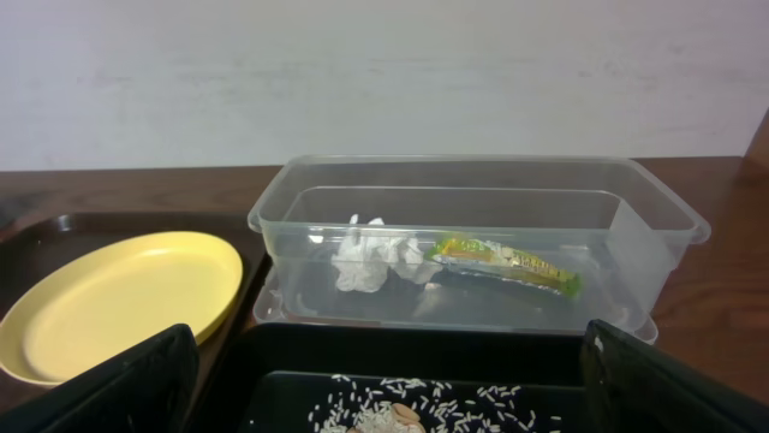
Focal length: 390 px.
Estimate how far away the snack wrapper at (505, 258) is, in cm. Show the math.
True size ≈ 2.5 cm
Endpoints: (501, 278), (508, 246)
Size in the image = √((508 − 501)² + (278 − 246)²) = 33 px
Depth = focal length × true size ÷ size in the image = 390 × 2.5 ÷ 33 = 29.5 cm
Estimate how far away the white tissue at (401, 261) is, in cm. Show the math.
True size ≈ 8.0 cm
Endpoints: (332, 258), (440, 264)
Size in the image = √((440 − 332)² + (264 − 258)²) = 108 px
Depth = focal length × true size ÷ size in the image = 390 × 8.0 ÷ 108 = 28.9 cm
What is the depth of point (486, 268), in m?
0.29
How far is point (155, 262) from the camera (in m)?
0.40
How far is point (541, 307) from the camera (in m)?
0.30
